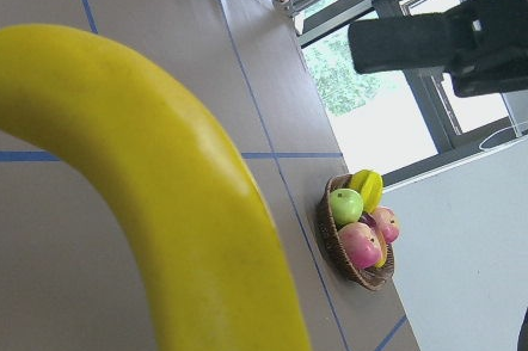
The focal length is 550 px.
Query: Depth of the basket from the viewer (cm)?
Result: Estimated at 107.5 centimeters.
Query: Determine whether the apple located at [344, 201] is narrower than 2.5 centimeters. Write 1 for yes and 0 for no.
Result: 0
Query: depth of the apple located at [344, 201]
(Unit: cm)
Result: About 103.8 centimeters from the camera.
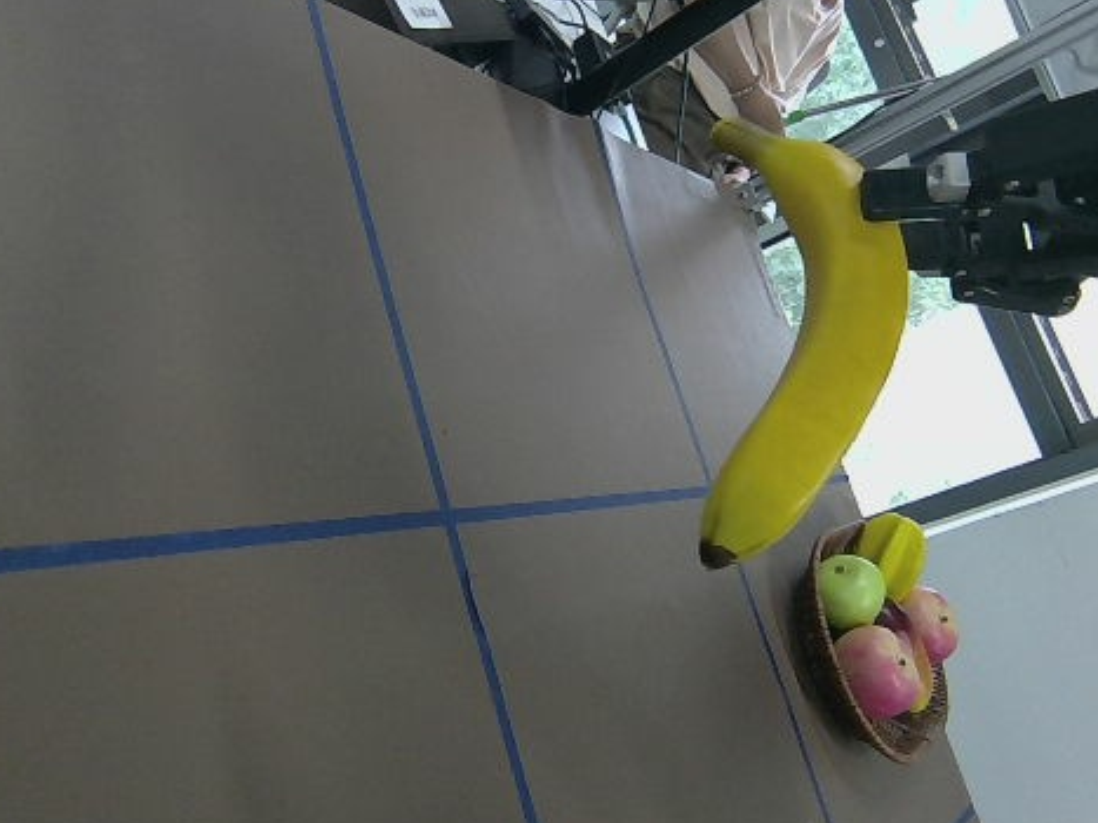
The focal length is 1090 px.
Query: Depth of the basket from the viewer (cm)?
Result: Estimated at 106.3 centimeters.
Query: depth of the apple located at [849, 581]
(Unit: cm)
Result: About 104.8 centimeters from the camera.
